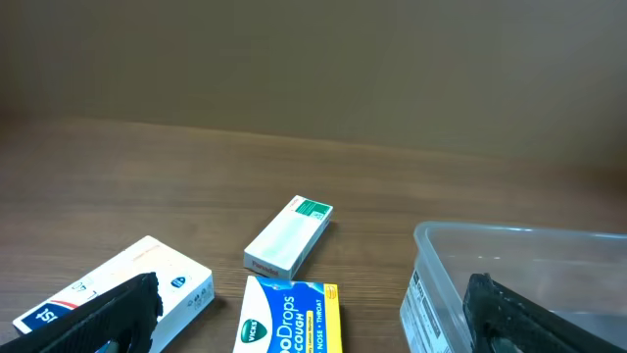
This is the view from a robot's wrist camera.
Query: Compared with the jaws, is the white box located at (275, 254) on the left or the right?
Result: left
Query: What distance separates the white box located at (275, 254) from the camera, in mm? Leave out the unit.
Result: 305
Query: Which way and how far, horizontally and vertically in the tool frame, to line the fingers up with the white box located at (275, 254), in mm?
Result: 37 to the left, then 128 down
